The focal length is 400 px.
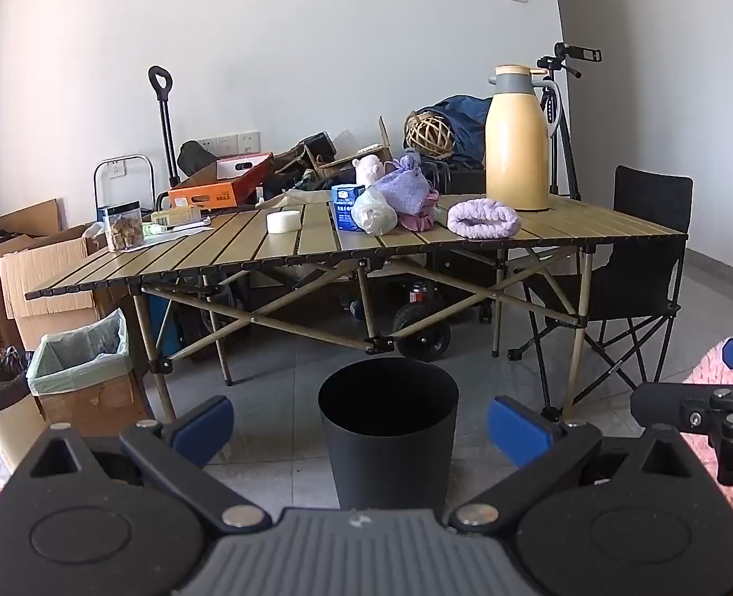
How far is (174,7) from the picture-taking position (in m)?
1.205

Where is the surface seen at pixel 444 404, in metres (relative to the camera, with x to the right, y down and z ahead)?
(0.132, 0.180, 0.651)

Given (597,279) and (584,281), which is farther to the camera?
(597,279)

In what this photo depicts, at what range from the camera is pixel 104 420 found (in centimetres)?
61.3

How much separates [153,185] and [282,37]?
0.805m

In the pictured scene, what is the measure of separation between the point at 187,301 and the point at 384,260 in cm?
32.3

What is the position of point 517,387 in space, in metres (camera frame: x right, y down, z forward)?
(0.418, 0.248, 1.037)

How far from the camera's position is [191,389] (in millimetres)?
1120

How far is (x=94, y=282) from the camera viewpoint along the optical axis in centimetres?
50.4

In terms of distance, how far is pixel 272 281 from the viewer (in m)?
1.162

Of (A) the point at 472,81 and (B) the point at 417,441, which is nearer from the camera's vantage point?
(B) the point at 417,441

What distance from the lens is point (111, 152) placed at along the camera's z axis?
4.515ft

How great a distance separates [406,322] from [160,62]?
143.0 cm

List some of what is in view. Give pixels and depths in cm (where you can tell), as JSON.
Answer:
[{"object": "black bin", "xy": [390, 433]}, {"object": "white crumpled bag", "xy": [373, 213], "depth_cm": 57.6}]

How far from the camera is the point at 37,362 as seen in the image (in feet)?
1.965

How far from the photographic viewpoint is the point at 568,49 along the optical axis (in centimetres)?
118.4

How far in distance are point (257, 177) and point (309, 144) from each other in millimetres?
279

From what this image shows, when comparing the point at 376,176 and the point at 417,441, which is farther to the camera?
the point at 376,176
